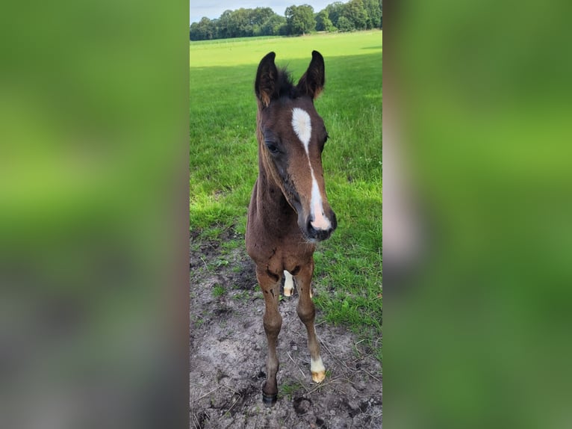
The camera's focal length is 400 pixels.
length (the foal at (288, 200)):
4 ft
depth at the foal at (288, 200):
4 ft
